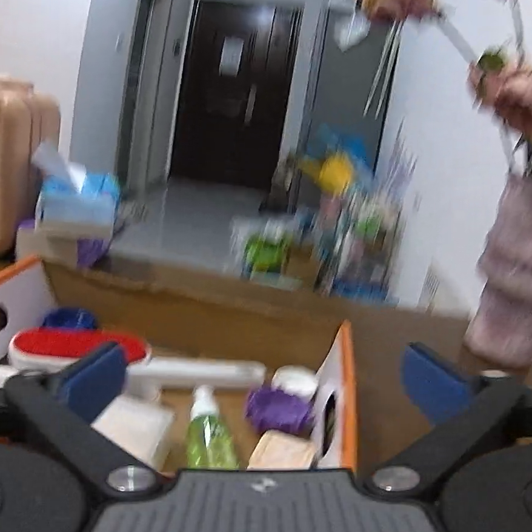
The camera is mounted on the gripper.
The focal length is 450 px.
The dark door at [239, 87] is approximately 45 inches in width.
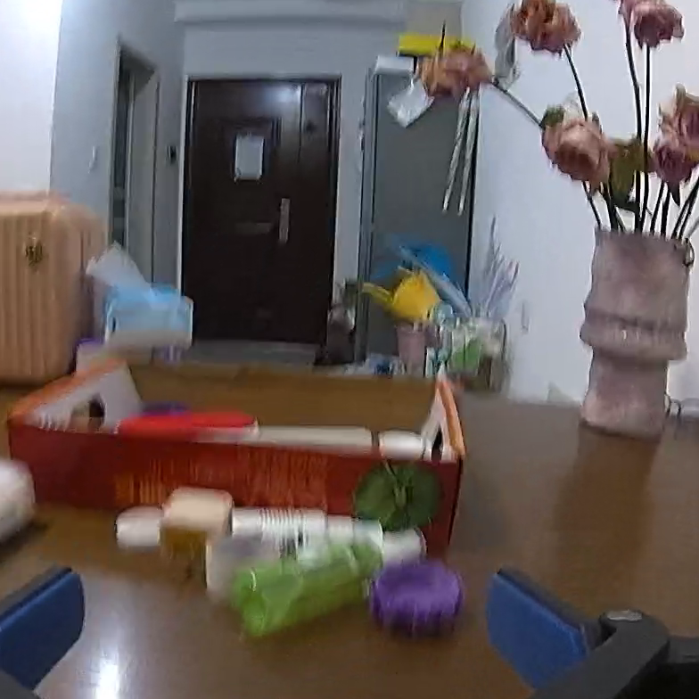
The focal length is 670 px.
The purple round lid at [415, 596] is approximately 2 inches in width.
